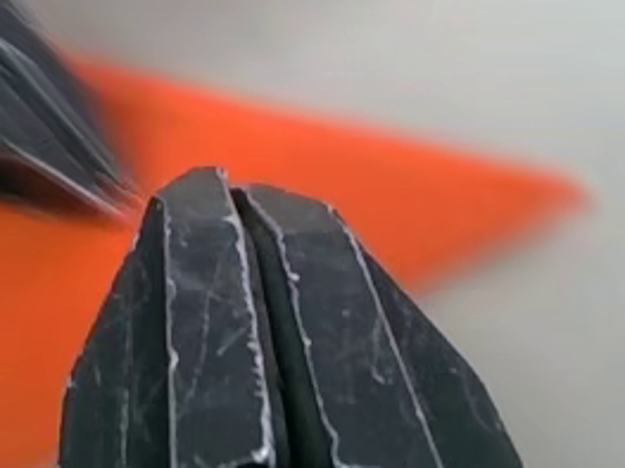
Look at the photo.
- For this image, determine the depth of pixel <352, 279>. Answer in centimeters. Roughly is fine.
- I'd estimate 8 centimeters.
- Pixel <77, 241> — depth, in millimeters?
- Looks like 138 millimeters.
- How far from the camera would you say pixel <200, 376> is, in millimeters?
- Pixel <200, 376> sits about 65 millimeters away.
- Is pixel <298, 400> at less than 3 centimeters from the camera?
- No
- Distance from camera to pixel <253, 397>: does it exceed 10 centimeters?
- No
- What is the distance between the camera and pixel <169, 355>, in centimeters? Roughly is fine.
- About 7 centimeters.
